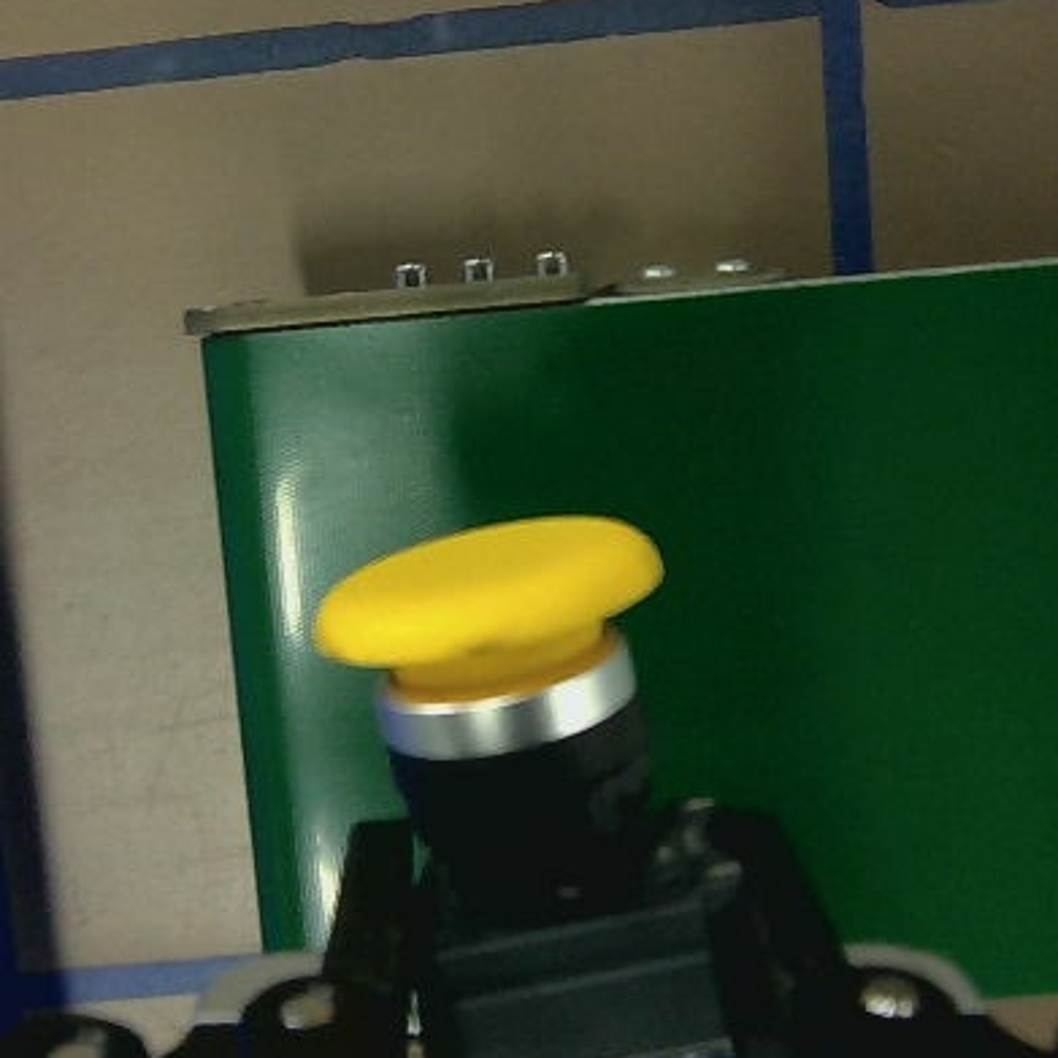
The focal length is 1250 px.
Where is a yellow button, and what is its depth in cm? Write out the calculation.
Location: (491, 610)
Edge pixels: (318, 640), (660, 583)
Apparent size = √((660 − 318)² + (640 − 583)²) = 347 px
Physical size ≈ 4.3 cm
Distance = focal length × physical size / apparent size = 1250 × 4.3 / 347 = 15.5 cm
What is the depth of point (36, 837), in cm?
33.9
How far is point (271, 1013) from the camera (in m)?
0.110
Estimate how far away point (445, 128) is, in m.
0.315
